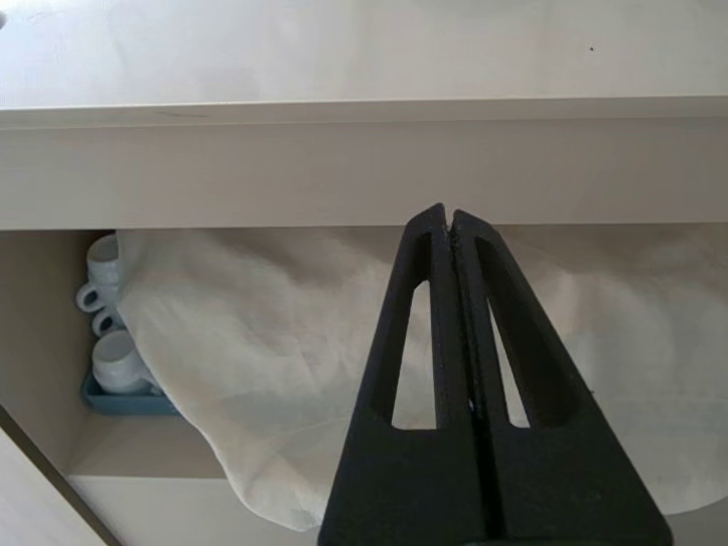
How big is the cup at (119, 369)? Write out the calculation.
Real size ≈ 7.7 cm
Edges: (102, 337), (132, 394)
Size in pixels = √((132 − 102)² + (394 − 337)²) = 64 px
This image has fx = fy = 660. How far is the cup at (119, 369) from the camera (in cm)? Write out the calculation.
Depth = focal length × real size / size in pixels = 660 × 7.7 / 64 = 79.4 cm
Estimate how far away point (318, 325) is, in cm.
70.0
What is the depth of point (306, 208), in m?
0.449
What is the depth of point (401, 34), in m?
0.445
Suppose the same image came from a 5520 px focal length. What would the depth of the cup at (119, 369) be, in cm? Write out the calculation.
Depth = focal length × real size / size in pixels = 5520 × 7.7 / 64 = 664.1 cm
